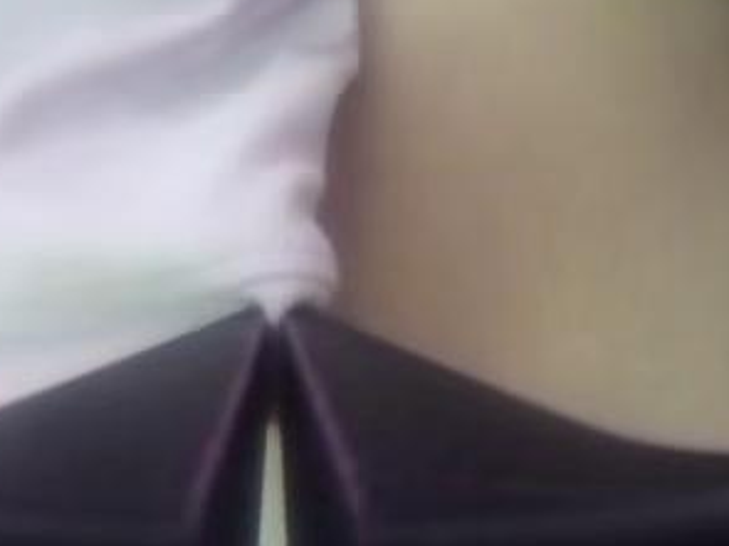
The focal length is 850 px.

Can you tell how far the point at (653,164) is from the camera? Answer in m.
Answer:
0.177
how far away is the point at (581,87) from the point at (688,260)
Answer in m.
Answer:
0.046
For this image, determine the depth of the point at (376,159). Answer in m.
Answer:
0.184
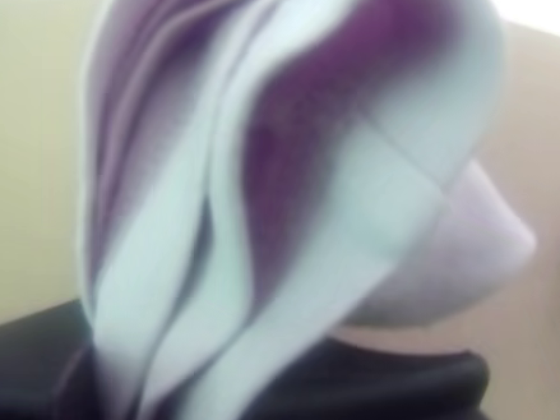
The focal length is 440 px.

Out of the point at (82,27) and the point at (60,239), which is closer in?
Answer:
point at (60,239)
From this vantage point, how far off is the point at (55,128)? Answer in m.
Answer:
0.410
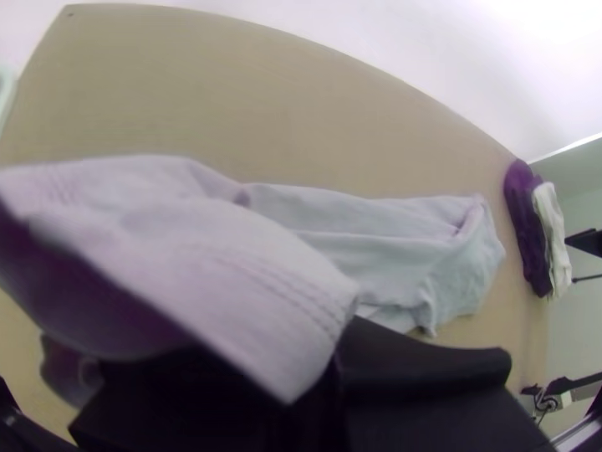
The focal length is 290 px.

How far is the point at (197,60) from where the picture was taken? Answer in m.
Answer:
0.271
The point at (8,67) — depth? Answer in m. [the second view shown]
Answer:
0.464
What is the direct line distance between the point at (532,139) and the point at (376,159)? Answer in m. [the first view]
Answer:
0.034
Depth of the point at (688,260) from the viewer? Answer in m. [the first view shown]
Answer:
0.181
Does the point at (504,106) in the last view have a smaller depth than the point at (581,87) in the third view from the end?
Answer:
no
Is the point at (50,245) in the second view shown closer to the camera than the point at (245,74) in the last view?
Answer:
no
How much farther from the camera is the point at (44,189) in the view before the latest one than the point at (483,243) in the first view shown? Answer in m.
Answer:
0.206
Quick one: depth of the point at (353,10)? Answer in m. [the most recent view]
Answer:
0.407
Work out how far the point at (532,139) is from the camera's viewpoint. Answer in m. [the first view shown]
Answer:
0.179
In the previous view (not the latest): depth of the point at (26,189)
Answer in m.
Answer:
0.398
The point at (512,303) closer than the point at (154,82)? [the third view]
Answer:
no
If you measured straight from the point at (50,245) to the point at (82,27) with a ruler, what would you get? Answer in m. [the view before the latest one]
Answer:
0.260
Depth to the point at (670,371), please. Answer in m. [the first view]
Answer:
0.187
